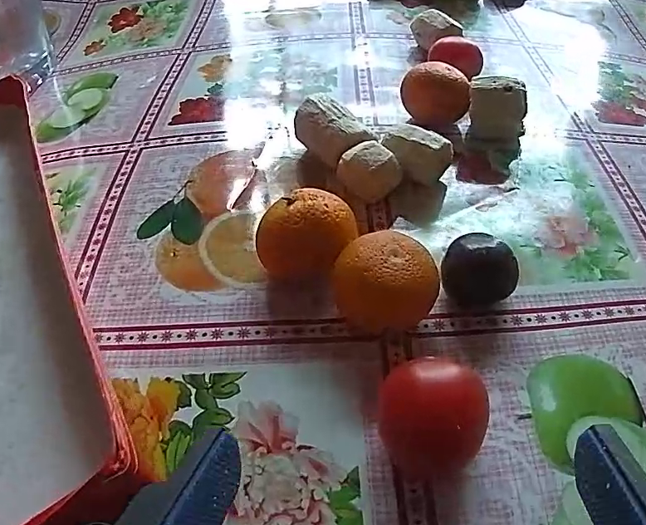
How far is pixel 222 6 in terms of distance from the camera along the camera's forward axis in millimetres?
390

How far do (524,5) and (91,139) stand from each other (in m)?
0.36

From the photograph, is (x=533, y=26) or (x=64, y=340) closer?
(x=64, y=340)

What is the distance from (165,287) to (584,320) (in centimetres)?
15.8

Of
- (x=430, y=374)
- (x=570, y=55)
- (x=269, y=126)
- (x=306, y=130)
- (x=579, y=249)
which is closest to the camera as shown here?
(x=430, y=374)

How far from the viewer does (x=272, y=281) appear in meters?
0.19

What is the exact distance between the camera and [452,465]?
124 millimetres

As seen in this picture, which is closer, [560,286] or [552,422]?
[552,422]

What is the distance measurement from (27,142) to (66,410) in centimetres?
18.8

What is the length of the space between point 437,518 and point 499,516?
0.02m

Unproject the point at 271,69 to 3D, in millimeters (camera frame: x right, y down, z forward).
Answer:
(-36, -122, 309)

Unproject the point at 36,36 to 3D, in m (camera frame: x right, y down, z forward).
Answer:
(-0.227, -0.174, 0.323)

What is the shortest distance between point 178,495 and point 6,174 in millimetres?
247

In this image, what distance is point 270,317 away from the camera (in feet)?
0.58

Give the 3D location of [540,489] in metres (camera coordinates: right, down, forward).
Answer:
(0.062, 0.066, 0.128)

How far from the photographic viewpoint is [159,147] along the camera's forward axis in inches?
10.12

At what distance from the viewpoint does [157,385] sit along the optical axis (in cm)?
16.2

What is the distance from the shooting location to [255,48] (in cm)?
33.2

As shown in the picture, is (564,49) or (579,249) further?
(564,49)

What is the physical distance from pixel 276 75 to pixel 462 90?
4.78 inches

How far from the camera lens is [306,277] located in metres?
0.19

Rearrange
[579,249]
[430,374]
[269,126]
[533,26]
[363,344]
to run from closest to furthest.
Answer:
[430,374], [363,344], [579,249], [269,126], [533,26]

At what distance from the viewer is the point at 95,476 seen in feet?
0.35
